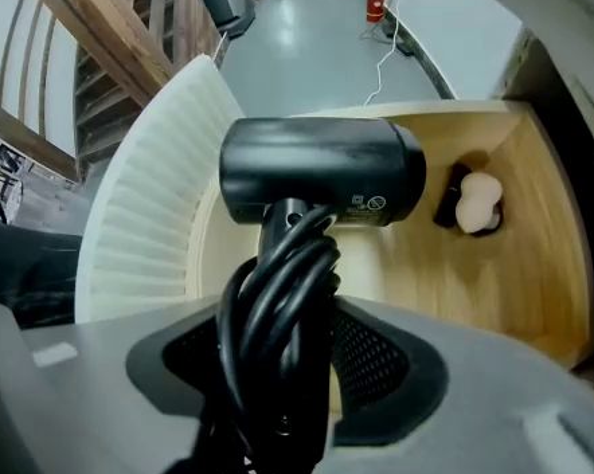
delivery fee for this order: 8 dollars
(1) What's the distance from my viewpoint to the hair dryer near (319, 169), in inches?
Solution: 4.3 in.
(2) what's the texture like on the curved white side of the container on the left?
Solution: ridged, with parallel ribs
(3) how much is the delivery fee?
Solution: 8 dollars
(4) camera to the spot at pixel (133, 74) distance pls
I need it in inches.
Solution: 17.3 in.
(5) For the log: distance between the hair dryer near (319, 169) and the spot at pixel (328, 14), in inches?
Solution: 80.5 in.
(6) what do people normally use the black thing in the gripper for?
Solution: drying hair
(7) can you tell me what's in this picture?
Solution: a gripper is holding a black hair dryer with its cord bundled up, above a wooden box and a ribbed white container, with a grey floor behind.
